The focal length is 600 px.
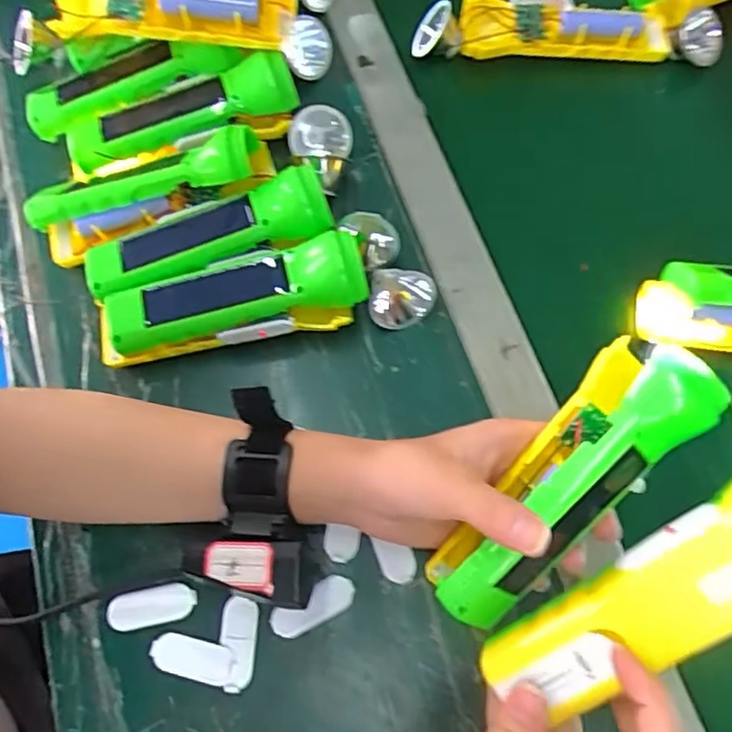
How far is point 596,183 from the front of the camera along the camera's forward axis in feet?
1.957

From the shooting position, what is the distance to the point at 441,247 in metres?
0.431

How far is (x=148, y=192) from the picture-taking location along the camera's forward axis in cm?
39.6

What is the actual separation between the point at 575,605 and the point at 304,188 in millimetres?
282

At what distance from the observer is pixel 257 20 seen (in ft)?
1.320

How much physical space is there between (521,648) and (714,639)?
7.9 cm

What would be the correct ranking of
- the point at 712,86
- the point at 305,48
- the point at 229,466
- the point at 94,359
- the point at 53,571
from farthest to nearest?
the point at 712,86, the point at 305,48, the point at 94,359, the point at 53,571, the point at 229,466

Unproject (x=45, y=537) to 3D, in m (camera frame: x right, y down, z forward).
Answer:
(-0.195, 0.104, 0.370)

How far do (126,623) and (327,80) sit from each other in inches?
15.97

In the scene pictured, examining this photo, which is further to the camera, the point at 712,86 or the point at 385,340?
the point at 712,86

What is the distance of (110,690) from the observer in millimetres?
346

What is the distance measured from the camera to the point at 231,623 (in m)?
0.352

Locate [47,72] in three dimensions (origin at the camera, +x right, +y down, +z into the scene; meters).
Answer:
(-0.241, -0.223, 0.457)

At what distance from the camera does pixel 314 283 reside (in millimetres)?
379

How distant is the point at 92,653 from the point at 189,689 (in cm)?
6.1

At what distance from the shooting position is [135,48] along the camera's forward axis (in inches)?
17.20

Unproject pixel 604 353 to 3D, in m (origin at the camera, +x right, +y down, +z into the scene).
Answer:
(0.124, -0.007, 0.313)

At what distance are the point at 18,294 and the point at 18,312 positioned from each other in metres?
0.013

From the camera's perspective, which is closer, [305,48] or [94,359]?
[94,359]

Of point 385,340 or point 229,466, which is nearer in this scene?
point 229,466

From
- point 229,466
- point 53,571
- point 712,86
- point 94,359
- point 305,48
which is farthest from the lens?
point 712,86

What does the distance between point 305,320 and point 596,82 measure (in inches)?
13.09

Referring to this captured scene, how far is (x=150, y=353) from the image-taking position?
0.390 meters
